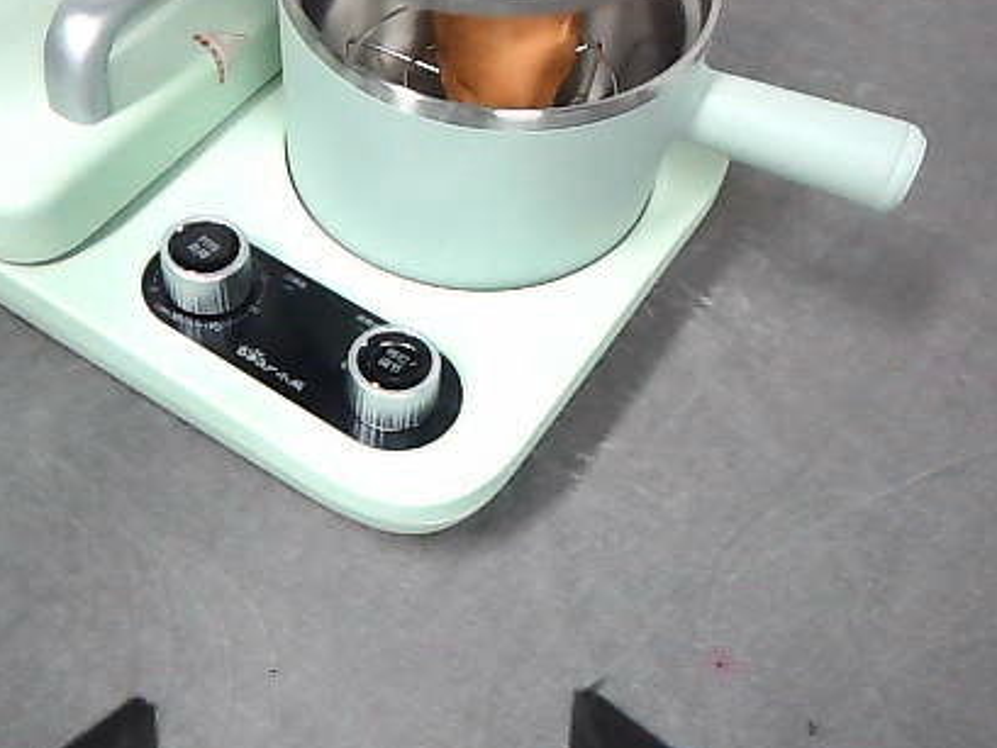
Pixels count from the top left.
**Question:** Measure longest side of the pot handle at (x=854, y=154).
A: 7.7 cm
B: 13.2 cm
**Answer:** A: 7.7 cm

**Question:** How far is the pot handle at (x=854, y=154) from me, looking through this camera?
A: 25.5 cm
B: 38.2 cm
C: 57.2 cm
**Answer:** B: 38.2 cm

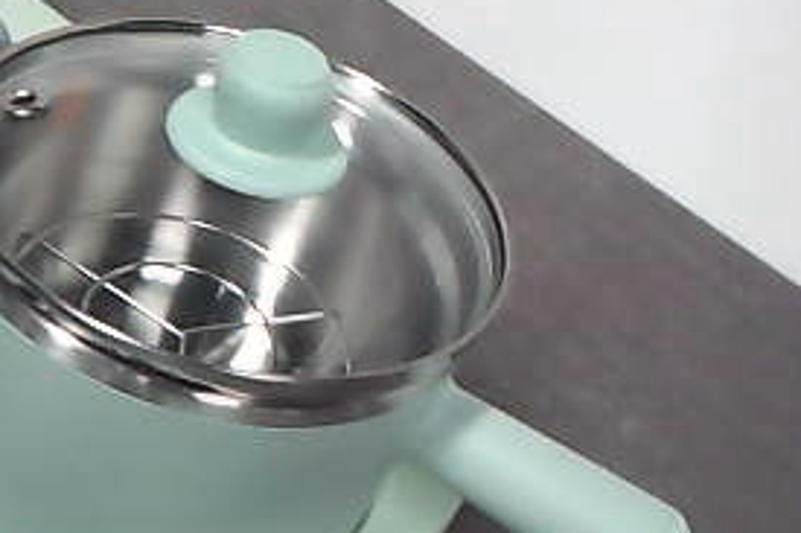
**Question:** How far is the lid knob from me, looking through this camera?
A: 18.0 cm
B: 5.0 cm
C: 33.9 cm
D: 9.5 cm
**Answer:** C: 33.9 cm

